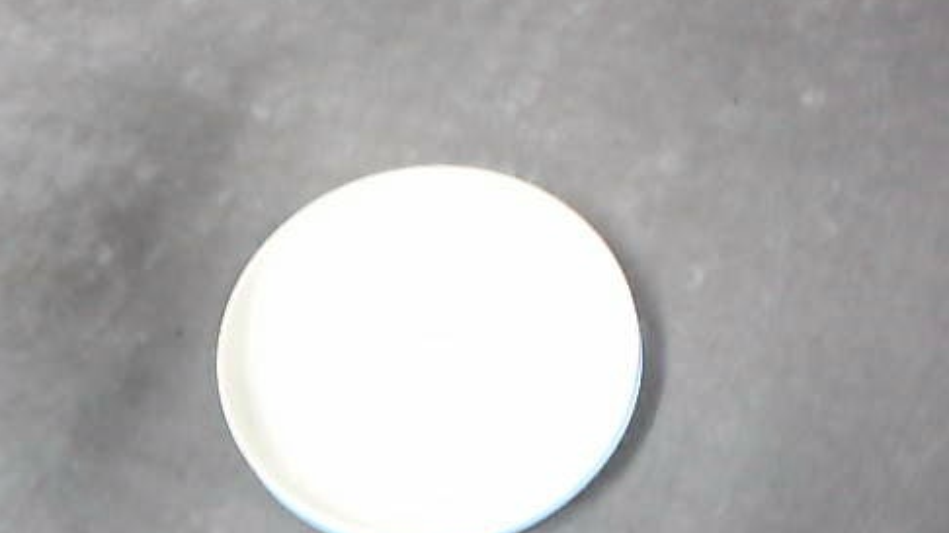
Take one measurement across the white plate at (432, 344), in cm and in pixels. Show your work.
Physical size ≈ 21.1 cm
Opposite edges: (217, 359), (639, 359)
Apparent size = 639 - 217 = 422 px
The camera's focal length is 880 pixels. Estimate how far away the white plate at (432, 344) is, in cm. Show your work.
Depth = focal length * physical size / apparent size = 880 * 21.1 / 422 = 44.0 cm
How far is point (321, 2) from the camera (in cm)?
60.1
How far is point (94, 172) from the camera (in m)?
0.552
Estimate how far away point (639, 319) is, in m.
0.445
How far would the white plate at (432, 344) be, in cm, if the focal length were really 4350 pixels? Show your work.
Depth = focal length * physical size / apparent size = 4350 * 21.1 / 422 = 217.5 cm
